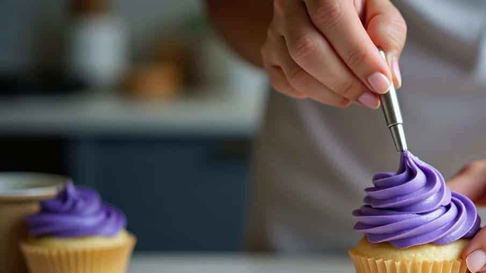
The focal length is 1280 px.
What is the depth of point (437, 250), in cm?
68.5
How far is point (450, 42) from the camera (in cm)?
90.4
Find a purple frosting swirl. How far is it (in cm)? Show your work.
Location: (415, 207)
Edges: (363, 201), (477, 214)
Apparent size = √((477 - 363)² + (214 - 201)²) = 115 px
True size ≈ 6.2 cm
Distance from the camera = focal length × true size / apparent size = 1280 × 6.2 / 115 = 69.0 cm
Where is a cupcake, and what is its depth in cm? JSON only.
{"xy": [413, 250], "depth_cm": 68.7}
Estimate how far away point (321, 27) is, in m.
0.683
